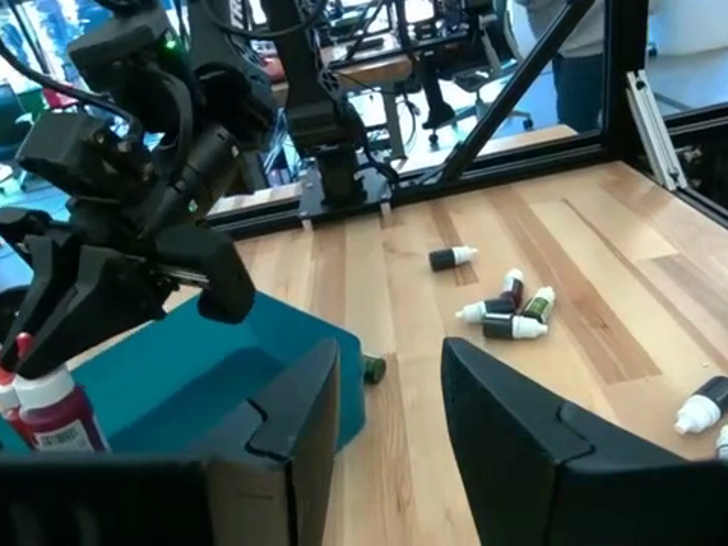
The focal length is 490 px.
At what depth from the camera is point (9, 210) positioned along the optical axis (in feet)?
1.010

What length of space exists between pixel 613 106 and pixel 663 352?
0.370 meters

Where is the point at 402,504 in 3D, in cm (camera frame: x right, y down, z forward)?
(2.3, 13.8, 29.1)

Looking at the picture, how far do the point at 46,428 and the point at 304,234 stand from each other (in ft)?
1.370

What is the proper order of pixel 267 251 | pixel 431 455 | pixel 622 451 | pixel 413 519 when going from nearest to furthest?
1. pixel 622 451
2. pixel 413 519
3. pixel 431 455
4. pixel 267 251

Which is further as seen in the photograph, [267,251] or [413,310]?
[267,251]

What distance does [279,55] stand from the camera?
0.546 metres

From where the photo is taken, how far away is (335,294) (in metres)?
0.507

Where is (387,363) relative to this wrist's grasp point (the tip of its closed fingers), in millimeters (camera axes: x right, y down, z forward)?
(12, 53, 291)

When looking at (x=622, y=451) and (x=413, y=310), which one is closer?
(x=622, y=451)

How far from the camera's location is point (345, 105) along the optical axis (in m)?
0.585

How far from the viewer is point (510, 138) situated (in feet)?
2.447

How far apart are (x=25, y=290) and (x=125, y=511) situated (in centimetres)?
67.2

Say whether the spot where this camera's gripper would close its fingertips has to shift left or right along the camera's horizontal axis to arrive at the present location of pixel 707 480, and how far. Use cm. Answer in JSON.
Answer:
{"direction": "right", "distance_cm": 2.0}

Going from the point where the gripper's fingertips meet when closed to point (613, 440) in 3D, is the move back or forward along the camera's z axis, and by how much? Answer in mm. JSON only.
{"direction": "back", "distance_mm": 47}

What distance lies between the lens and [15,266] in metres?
3.215

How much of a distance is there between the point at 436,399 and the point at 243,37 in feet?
1.056

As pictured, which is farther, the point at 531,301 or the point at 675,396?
the point at 531,301

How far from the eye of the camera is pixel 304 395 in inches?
3.00

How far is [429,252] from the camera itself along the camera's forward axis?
1.770 feet

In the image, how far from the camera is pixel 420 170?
69.3 cm

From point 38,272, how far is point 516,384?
29.0 centimetres

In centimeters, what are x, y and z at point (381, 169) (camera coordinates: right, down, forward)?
(2.3, -14.2, 67.8)

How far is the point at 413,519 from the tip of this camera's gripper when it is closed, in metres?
0.211

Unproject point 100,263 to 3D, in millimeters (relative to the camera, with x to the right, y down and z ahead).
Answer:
(-143, -5, 262)

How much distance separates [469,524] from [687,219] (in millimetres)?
388

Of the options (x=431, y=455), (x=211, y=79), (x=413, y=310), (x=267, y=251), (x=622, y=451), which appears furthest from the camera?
(x=267, y=251)
